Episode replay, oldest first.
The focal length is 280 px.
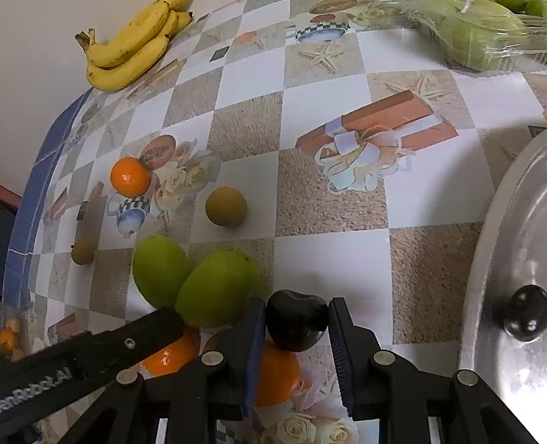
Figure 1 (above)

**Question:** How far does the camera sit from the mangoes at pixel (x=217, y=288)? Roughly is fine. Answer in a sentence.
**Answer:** It's about 5 inches away.

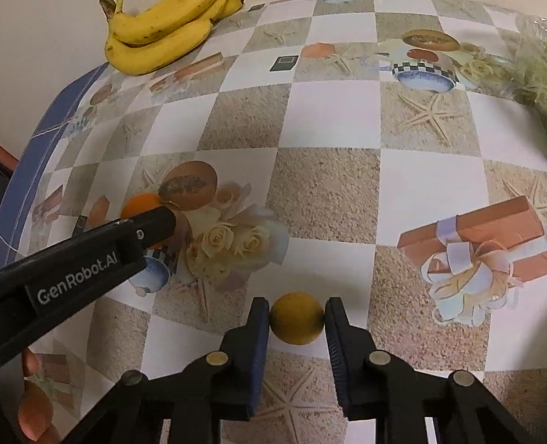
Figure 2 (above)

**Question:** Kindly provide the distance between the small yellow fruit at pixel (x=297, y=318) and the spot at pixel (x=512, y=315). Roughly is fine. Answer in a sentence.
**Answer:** It comes to 4 inches.

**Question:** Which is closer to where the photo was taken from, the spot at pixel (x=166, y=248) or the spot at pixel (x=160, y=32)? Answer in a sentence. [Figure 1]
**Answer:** That's the spot at pixel (x=166, y=248).

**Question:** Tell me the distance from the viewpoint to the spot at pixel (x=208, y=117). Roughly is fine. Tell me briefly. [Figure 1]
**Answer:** Somewhere near 9 inches.

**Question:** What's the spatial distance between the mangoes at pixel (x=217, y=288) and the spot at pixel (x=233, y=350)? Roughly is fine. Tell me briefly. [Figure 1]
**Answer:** Roughly 2 inches.

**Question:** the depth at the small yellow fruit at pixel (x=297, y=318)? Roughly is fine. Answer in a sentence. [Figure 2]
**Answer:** It's roughly 5 inches from the lens.

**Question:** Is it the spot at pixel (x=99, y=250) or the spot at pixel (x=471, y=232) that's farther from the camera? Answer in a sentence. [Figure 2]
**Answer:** The spot at pixel (x=471, y=232) is deeper.

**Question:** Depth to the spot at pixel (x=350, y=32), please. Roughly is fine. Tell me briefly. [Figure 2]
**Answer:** Somewhere near 8 inches.

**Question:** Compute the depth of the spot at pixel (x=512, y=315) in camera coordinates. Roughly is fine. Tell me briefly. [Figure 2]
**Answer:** Depth: 4 inches.

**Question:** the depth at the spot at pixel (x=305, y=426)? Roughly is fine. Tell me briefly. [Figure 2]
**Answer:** Estimated at 4 inches.

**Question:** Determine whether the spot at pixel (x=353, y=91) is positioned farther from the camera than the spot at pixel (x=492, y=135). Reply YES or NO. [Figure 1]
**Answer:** YES.

